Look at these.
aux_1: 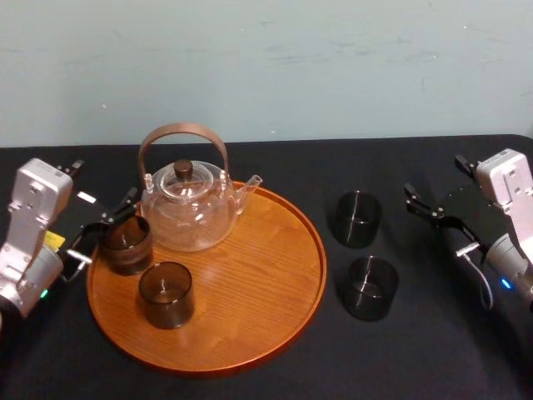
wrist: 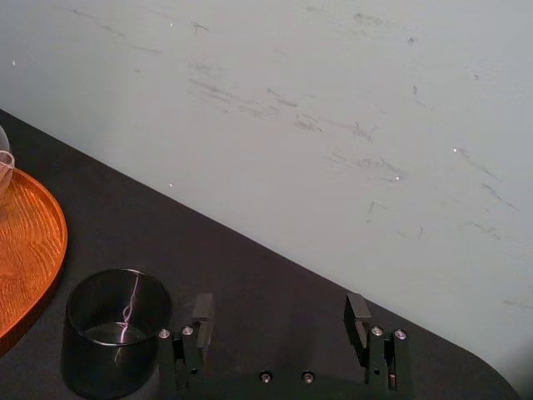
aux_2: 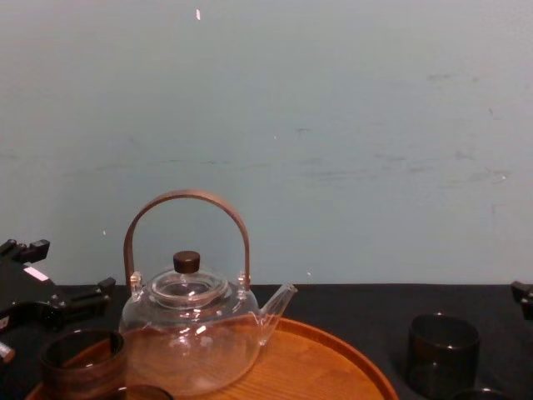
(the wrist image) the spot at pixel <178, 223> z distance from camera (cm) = 41.2
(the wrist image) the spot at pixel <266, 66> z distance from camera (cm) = 36.8
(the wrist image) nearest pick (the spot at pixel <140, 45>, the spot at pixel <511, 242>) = spot at pixel <511, 242>
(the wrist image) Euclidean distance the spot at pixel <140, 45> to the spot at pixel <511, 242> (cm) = 48.7
